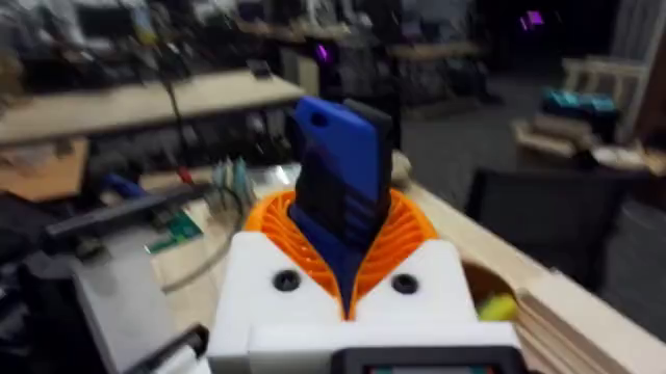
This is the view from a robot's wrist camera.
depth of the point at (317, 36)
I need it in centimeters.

437.1 centimeters.

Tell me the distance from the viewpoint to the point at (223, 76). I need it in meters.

2.949 meters.

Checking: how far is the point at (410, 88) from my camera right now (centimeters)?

483.7 centimeters.

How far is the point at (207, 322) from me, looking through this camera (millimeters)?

610 millimeters.

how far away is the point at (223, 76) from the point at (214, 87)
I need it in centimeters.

42.1 centimeters.

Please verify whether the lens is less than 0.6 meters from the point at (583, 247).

No.

